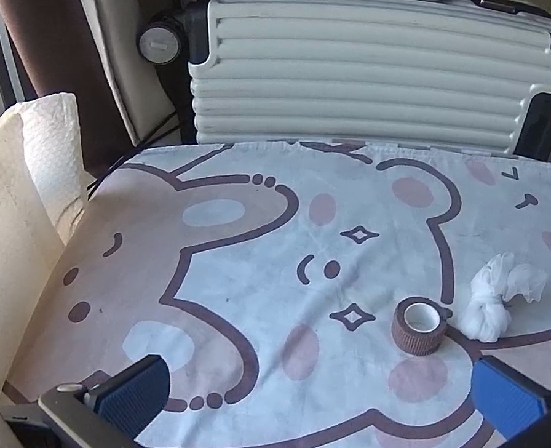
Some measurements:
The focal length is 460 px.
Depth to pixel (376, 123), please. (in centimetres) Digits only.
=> 55.2
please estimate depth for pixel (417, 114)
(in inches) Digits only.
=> 21.2
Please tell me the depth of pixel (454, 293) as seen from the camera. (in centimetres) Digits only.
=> 39.5
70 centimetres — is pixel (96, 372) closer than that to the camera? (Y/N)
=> Y.
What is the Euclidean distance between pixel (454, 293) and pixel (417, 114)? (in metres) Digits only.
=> 0.247
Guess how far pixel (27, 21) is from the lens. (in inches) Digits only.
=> 16.2
